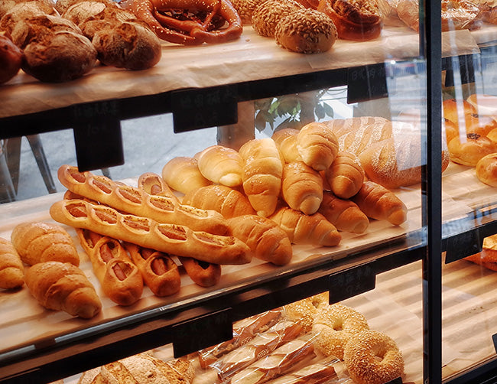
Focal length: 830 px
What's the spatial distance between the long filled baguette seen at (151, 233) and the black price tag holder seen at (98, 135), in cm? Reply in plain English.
The estimated distance from the black price tag holder seen at (98, 135) to the long filled baguette seen at (151, 233) is 21 centimetres.

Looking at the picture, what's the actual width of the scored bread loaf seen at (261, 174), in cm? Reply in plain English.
The true width of the scored bread loaf seen at (261, 174) is 6 centimetres.

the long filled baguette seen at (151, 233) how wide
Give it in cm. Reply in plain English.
The long filled baguette seen at (151, 233) is approximately 4 centimetres in width.

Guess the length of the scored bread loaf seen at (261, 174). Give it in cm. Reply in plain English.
Based on the photo, the length of the scored bread loaf seen at (261, 174) is estimated at 13 centimetres.

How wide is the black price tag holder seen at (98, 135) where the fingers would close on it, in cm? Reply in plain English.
To fit around the black price tag holder seen at (98, 135), the fingers should spread 6 centimetres.

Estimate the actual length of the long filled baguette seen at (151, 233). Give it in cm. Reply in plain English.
The longest visible dimension of the long filled baguette seen at (151, 233) is 32 centimetres.

